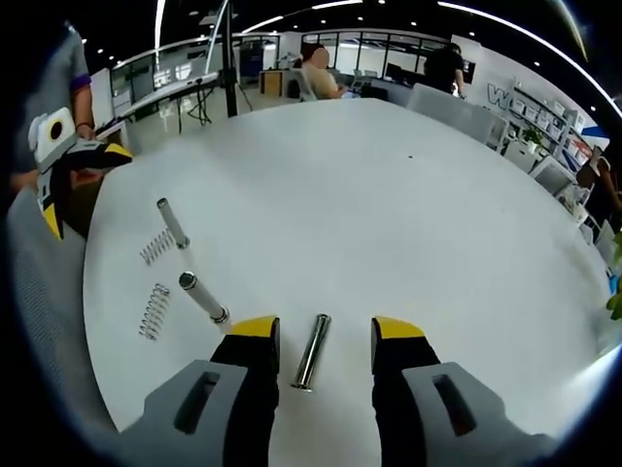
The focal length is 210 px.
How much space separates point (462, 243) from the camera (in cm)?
21.1

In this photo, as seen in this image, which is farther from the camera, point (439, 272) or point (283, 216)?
point (283, 216)

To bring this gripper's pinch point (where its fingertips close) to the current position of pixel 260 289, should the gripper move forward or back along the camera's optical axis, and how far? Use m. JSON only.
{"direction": "forward", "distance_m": 0.036}

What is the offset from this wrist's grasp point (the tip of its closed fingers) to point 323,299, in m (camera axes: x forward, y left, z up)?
(0.034, 0.001, 0.005)

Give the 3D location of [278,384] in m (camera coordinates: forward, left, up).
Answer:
(0.109, 0.028, -0.106)

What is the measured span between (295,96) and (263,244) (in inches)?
194.82

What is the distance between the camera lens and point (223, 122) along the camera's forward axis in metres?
0.50

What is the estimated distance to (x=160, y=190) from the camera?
0.840 ft

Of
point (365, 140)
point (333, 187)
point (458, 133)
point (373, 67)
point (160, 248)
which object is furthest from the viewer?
point (373, 67)

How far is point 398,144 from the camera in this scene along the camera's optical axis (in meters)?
0.42

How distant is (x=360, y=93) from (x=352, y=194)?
4956mm

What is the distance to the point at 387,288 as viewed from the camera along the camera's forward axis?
6.65 inches

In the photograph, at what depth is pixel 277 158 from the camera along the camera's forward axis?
1.068 feet

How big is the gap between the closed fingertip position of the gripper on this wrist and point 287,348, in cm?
3.6

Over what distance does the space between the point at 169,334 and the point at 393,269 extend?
0.686ft

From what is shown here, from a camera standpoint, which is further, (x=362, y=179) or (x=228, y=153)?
(x=228, y=153)

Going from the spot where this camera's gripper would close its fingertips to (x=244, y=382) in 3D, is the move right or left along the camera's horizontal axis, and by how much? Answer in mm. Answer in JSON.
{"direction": "left", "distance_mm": 29}

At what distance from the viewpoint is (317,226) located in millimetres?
218

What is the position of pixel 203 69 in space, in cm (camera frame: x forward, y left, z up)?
(31.6, 27.2, 37.5)

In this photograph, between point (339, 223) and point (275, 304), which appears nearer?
point (275, 304)

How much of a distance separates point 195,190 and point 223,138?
20.7 centimetres

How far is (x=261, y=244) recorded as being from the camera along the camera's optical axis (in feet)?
0.64

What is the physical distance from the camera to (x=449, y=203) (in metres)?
0.27

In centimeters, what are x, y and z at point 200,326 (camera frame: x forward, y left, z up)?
(13.1, 9.5, -7.8)

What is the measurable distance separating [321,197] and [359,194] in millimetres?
52

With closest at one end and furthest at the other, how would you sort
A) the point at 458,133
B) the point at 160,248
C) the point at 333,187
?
1. the point at 160,248
2. the point at 333,187
3. the point at 458,133

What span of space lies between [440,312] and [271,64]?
6.17 metres
